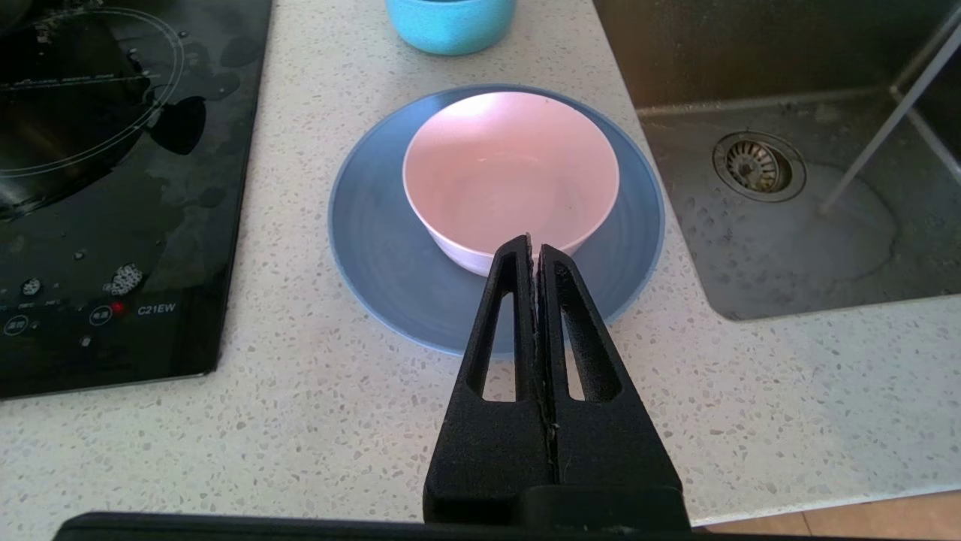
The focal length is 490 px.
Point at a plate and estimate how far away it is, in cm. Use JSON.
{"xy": [411, 286], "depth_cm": 28.0}
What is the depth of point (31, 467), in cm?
24.6
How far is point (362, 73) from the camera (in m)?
0.385
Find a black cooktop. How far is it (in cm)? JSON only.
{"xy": [131, 72], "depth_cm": 38.0}
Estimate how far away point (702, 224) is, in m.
0.589
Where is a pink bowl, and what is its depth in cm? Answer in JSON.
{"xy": [512, 173], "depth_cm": 31.9}
